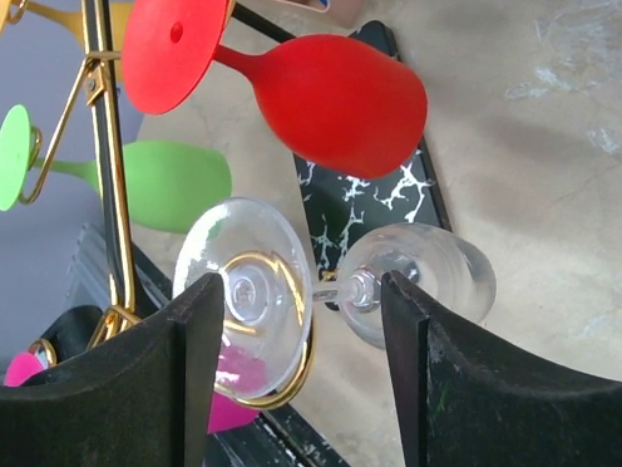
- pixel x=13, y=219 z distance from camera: 74 centimetres
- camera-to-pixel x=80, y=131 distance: 75 centimetres
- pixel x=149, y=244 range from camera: 73 centimetres
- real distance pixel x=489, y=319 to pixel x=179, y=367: 36 centimetres
